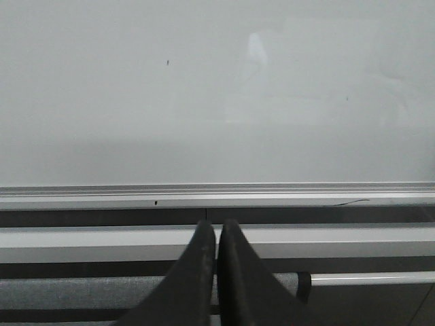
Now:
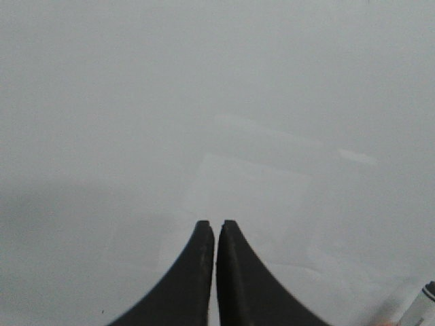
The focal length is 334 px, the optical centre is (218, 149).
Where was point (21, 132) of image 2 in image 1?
out of view
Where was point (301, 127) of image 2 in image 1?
out of view
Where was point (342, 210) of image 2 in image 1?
out of view
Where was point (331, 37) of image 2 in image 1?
out of view
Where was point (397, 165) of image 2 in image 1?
out of view
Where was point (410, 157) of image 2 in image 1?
out of view
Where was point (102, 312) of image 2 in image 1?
[170, 66]
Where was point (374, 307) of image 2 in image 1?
out of view
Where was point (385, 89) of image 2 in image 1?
out of view
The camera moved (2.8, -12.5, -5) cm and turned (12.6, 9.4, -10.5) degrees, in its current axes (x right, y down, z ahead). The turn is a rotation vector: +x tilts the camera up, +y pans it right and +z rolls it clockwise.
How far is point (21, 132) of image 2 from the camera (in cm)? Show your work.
In image 1: out of view, so can't triangulate
Depth by eye ≈ 18.5 cm
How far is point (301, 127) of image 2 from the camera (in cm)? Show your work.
In image 1: out of view, so can't triangulate
Depth by eye ≈ 19.7 cm
